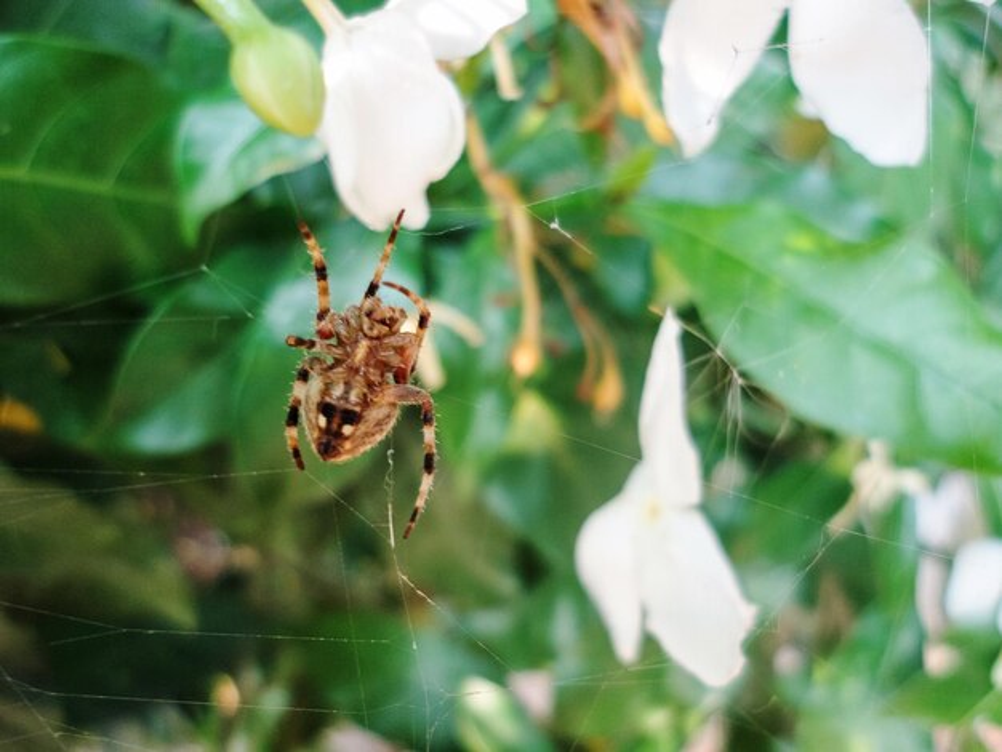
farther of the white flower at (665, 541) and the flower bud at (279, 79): The white flower
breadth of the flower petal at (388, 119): 1 cm
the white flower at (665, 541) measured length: 3 cm
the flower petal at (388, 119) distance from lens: 12 cm
